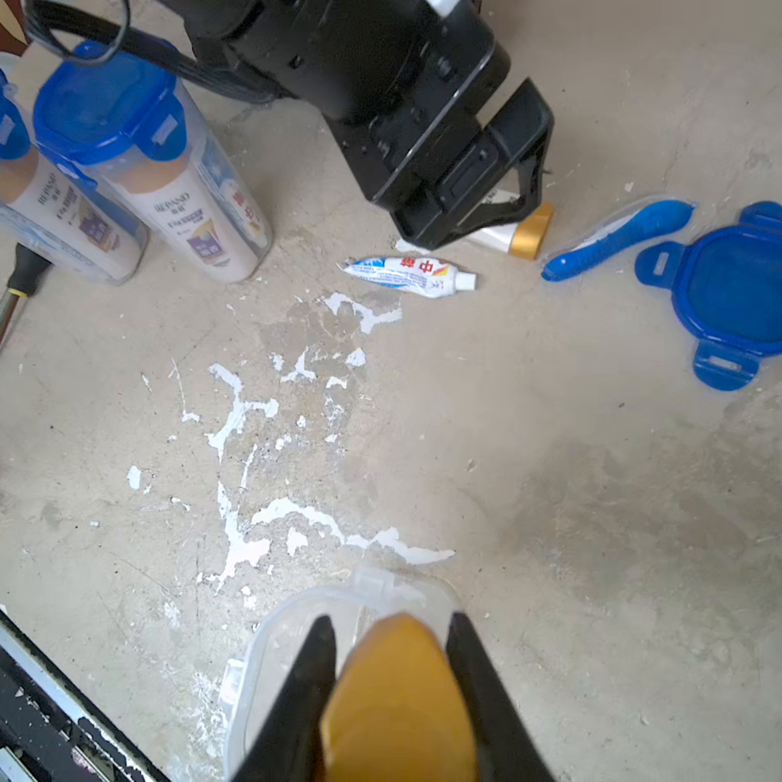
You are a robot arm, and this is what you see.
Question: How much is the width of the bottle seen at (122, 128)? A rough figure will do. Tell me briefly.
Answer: Approximately 0.07 metres.

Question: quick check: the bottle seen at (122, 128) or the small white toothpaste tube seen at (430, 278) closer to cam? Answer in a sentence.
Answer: The bottle sits closer.

